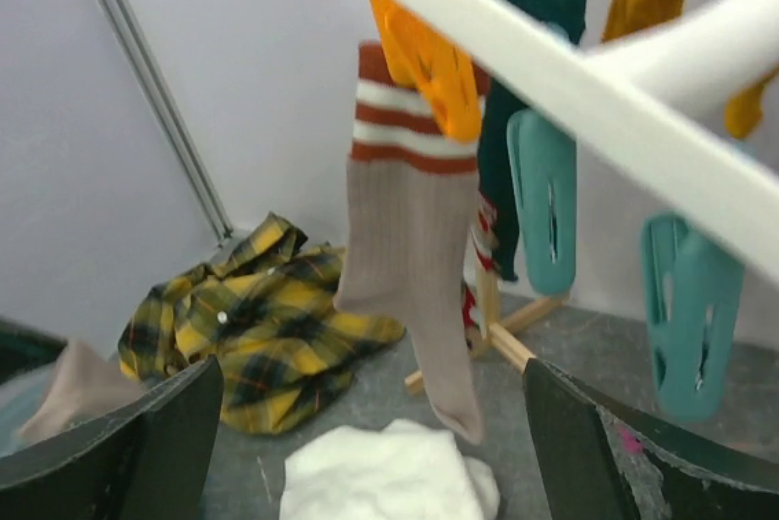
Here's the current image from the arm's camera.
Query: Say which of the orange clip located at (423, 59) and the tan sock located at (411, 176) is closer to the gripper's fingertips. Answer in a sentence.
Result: Between the orange clip located at (423, 59) and the tan sock located at (411, 176), the closer to the fingers is the orange clip.
